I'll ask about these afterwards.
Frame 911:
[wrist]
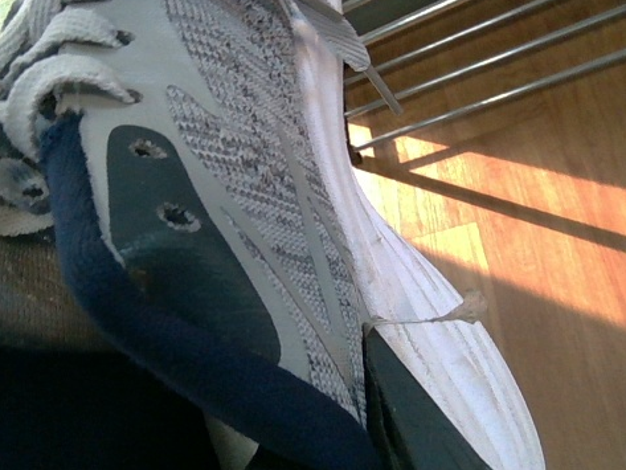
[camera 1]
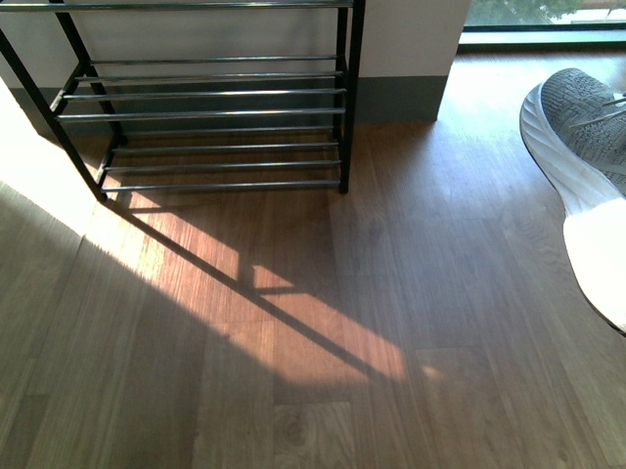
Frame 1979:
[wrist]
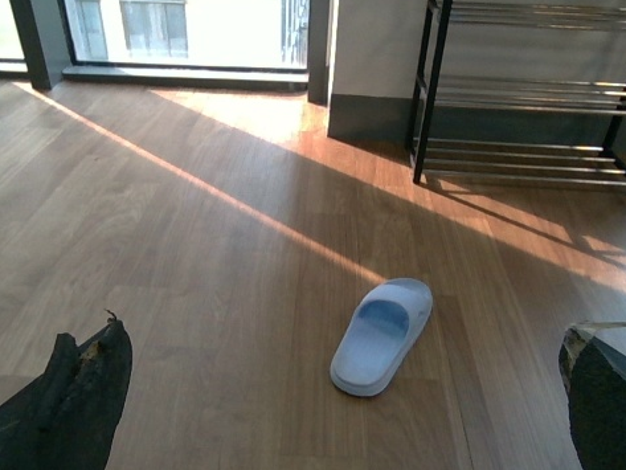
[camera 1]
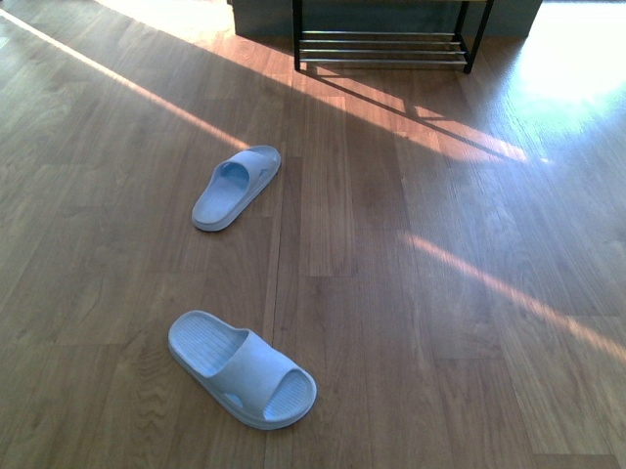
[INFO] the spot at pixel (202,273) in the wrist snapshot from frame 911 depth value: 67 mm
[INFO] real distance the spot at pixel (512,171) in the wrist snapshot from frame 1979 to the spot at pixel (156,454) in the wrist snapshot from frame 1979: 970 mm
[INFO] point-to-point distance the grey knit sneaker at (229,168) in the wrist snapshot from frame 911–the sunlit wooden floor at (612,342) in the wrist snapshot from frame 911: 539 mm
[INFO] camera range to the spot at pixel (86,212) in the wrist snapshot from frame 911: 64 mm
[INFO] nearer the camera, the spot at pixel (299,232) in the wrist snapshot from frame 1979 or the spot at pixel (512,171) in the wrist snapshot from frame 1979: the spot at pixel (299,232) in the wrist snapshot from frame 1979
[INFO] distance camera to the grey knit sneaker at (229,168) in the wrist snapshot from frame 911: 82 mm
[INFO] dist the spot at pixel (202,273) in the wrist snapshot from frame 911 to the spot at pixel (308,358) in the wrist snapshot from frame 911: 20 mm
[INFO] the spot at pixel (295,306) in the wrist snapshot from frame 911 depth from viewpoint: 76 mm
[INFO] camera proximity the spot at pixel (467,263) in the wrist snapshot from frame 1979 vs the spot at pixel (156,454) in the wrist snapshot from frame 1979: the spot at pixel (156,454) in the wrist snapshot from frame 1979
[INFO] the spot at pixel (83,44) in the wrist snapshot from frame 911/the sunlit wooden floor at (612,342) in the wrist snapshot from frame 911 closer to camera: the spot at pixel (83,44) in the wrist snapshot from frame 911
